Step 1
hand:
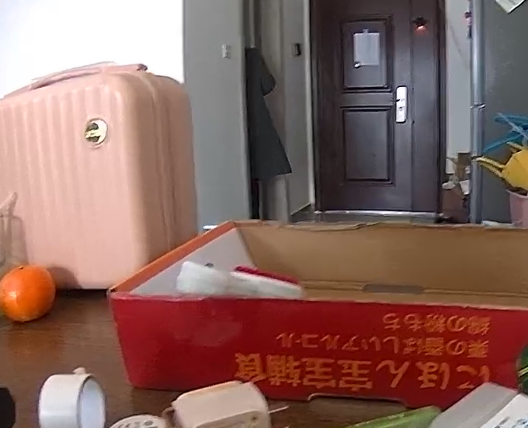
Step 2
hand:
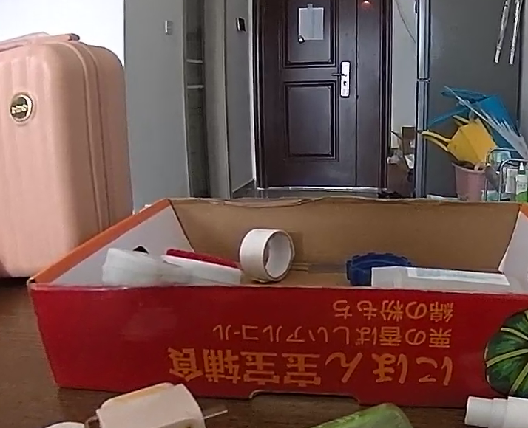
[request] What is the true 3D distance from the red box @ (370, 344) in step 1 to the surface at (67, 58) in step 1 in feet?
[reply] Just about 10.4 ft.
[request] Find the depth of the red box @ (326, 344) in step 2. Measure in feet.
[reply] That's 0.9 ft.
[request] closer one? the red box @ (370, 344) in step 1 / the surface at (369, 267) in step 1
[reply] The red box @ (370, 344) in step 1 sits closer.
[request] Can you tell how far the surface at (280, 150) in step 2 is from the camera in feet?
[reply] That's 16.1 ft.
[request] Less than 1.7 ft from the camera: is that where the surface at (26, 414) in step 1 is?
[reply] yep
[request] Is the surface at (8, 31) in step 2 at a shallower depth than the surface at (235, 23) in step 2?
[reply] yep
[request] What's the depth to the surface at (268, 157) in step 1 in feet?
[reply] I'd estimate 13.0 ft.
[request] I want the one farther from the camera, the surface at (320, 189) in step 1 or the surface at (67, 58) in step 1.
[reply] The surface at (320, 189) in step 1 is the more distant one.
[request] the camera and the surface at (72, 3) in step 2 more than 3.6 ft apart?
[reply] yep
